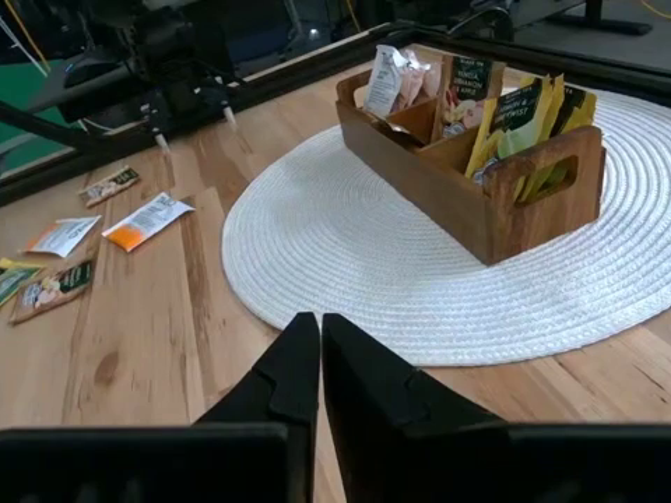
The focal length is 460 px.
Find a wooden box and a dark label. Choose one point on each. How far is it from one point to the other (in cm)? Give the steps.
Wooden box: at (499, 225), depth ≈ 26.5 cm
Dark label: at (471, 71), depth ≈ 34.0 cm
Difference across the image ≈ 12.1 cm
Depth difference = 34.0 - 26.5 = 7.5 cm
Straight-line distance = sqrt(difference across the image^2 + depth difference^2) = sqrt(12.1^2 + 7.5^2) = 14.2 cm
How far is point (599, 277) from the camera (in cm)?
24.8
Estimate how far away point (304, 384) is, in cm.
7.0
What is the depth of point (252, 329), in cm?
30.1
